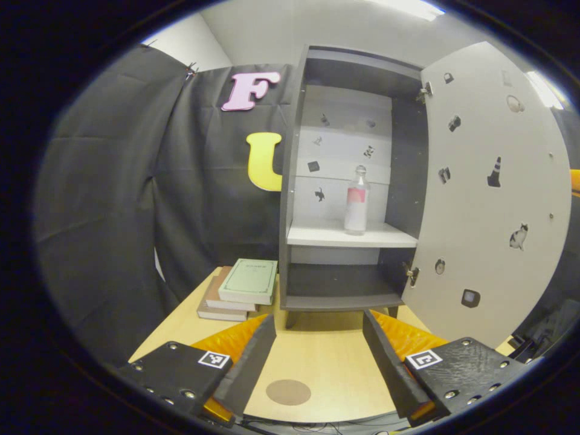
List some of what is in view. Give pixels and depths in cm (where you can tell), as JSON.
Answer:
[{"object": "clear bottle", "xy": [356, 203]}, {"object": "grey cabinet", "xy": [291, 181]}, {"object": "round brown coaster", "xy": [289, 392]}, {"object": "wooden table", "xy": [320, 362], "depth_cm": 37.9}]

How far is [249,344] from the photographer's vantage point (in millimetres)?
94

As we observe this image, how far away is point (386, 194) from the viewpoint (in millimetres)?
686

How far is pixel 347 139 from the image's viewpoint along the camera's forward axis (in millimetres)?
660

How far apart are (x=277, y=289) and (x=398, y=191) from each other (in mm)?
658

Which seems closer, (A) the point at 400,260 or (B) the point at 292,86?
(A) the point at 400,260

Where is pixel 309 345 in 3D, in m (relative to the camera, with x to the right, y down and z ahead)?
(0.041, 0.431, 0.451)

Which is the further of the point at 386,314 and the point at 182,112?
the point at 182,112

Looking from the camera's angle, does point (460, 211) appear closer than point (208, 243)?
Yes

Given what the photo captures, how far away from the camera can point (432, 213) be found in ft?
1.245

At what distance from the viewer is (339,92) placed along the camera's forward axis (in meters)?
0.620

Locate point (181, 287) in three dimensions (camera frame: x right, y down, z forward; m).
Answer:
(-0.653, 0.453, 0.932)

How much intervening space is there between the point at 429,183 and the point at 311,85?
0.639 metres

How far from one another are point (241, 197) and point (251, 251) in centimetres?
30.1

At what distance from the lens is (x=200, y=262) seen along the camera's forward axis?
3.053 ft

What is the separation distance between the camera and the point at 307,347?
1.453 feet

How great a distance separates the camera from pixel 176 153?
83.9cm

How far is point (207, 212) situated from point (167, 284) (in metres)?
0.551
